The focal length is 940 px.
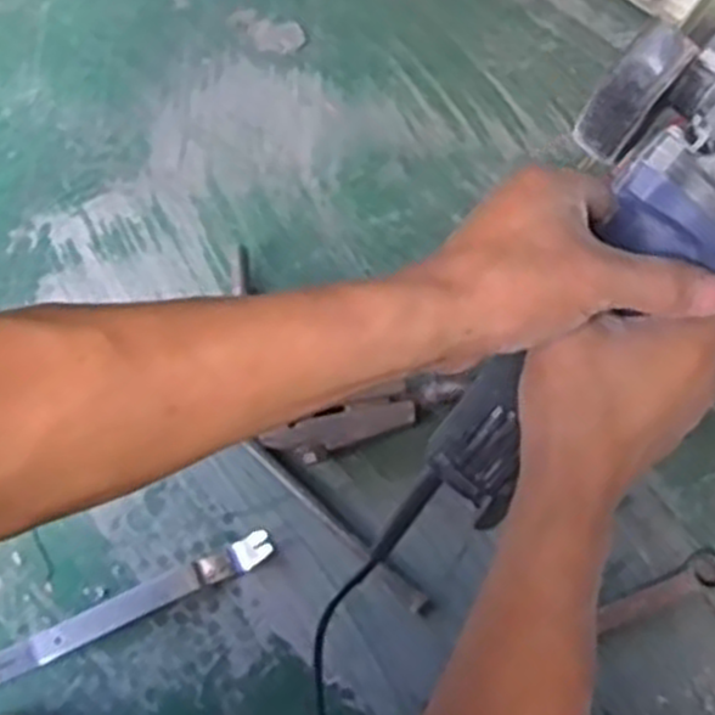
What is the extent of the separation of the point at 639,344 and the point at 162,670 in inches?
18.90

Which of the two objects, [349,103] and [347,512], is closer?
[347,512]

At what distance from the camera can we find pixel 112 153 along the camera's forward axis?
881 millimetres

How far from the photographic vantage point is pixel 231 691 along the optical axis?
0.71 m

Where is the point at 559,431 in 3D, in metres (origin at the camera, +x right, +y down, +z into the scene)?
(0.087, 0.032, 0.403)

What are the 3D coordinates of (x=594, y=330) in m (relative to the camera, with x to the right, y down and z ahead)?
(0.103, -0.012, 0.409)

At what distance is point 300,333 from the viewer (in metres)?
0.37

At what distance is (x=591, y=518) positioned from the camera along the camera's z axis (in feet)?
1.31

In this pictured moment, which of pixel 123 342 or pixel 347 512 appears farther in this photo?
pixel 347 512

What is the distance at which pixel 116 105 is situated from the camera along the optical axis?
35.38 inches

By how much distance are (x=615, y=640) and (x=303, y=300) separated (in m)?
0.49

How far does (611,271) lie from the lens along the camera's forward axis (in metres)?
0.39

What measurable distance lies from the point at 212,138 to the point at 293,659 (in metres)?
0.48

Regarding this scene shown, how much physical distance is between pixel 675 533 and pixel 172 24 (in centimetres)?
67.0

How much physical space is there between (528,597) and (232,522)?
0.41 metres

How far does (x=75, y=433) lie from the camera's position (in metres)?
0.34

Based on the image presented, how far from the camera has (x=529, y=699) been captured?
14.75 inches

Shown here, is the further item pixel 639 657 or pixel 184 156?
pixel 184 156

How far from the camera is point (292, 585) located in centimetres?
74.2

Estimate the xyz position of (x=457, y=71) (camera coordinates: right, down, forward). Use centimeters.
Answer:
(9.7, -27.9, 92.0)

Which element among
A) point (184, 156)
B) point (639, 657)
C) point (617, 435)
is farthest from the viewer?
point (184, 156)

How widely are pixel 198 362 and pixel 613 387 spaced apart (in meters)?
0.17

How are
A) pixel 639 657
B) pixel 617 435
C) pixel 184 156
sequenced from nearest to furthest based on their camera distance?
pixel 617 435 → pixel 639 657 → pixel 184 156
